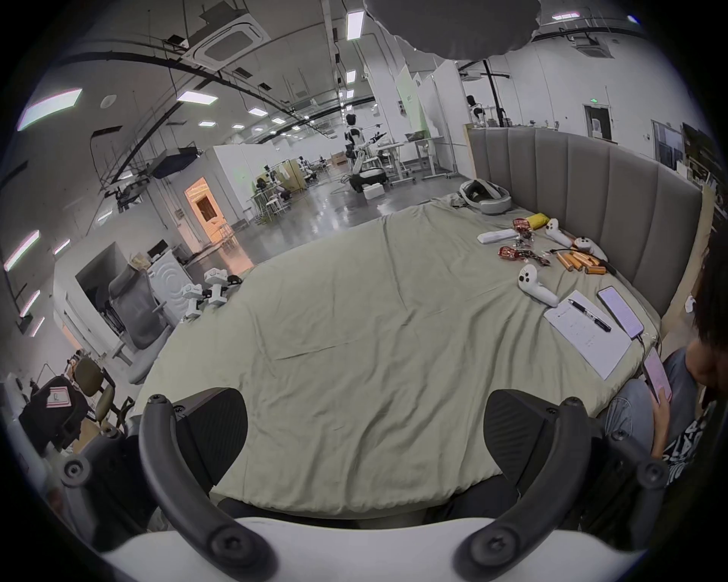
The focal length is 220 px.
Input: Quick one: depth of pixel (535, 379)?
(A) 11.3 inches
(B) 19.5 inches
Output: A
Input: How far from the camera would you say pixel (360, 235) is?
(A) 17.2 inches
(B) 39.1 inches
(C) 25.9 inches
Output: B
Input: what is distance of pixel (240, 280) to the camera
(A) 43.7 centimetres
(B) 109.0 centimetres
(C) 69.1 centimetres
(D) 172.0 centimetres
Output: B
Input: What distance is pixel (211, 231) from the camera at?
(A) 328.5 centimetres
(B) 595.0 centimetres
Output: B
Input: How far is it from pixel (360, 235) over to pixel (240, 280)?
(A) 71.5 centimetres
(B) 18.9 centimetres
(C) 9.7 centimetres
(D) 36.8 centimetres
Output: A
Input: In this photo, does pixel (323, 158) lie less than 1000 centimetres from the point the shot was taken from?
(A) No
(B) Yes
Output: B
